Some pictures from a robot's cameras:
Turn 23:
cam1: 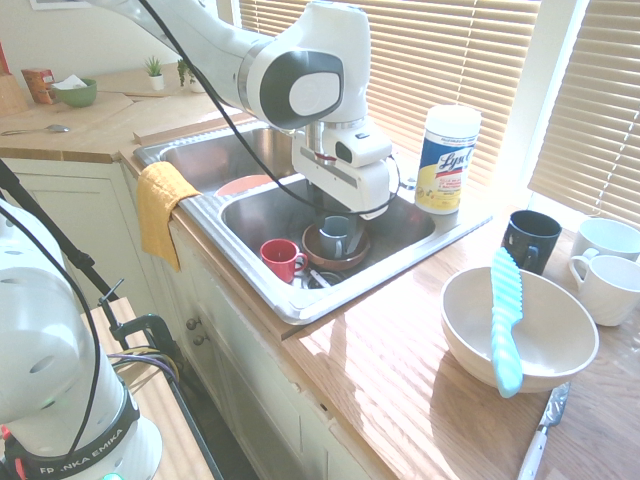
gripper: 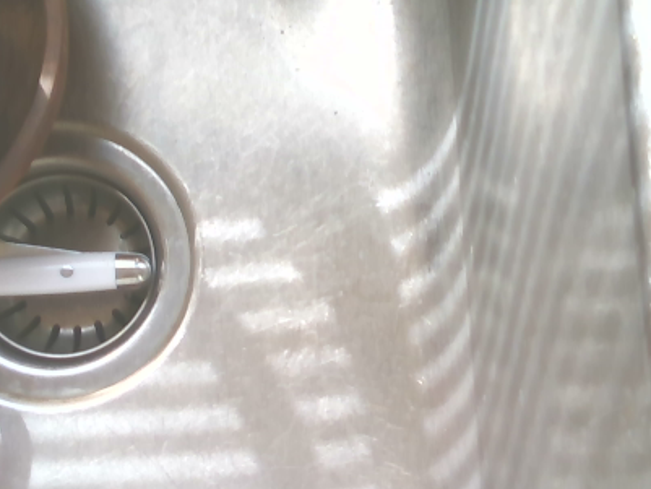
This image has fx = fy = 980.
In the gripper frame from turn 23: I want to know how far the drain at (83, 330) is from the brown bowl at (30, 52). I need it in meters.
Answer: 0.116
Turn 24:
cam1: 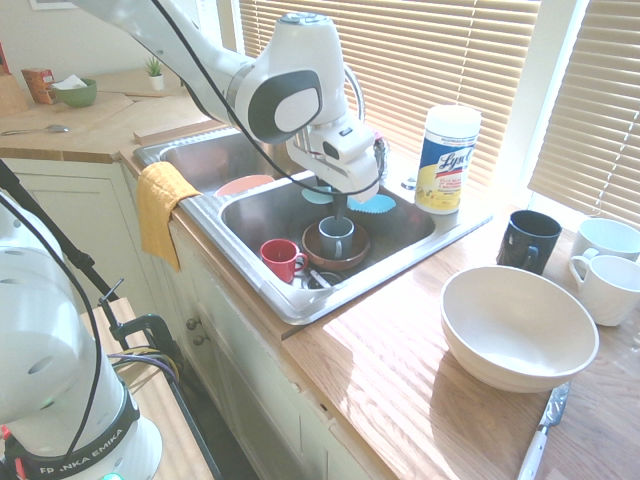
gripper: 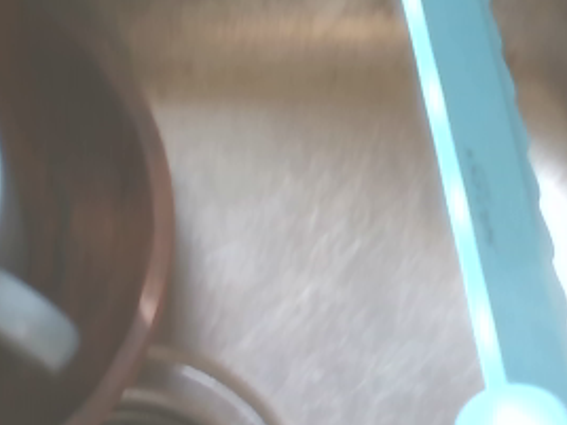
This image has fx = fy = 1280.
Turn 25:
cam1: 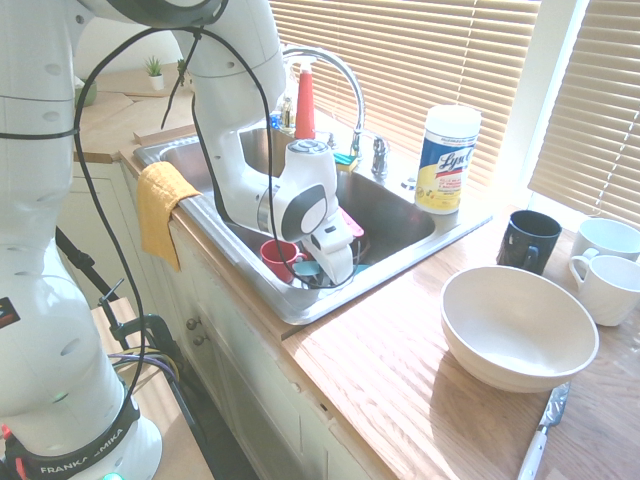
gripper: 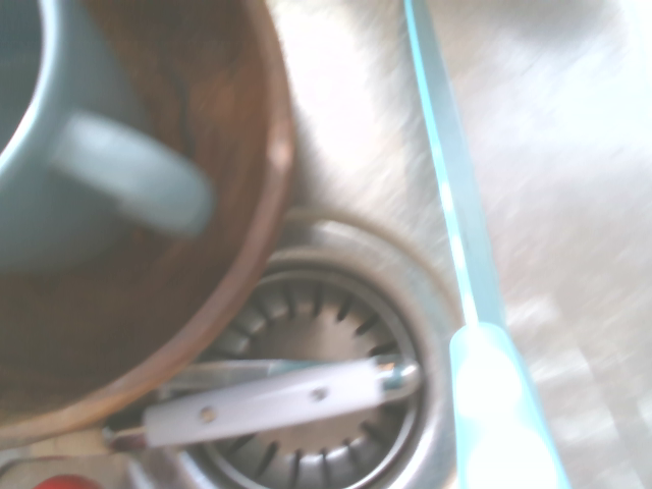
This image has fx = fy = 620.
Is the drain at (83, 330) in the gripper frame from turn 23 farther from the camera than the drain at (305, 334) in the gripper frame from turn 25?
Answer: yes
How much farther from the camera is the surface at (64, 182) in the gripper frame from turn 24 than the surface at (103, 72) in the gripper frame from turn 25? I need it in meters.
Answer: 0.254
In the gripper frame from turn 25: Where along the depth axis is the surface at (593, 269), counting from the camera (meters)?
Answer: 0.215
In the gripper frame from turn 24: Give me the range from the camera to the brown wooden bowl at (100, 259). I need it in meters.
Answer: 0.392
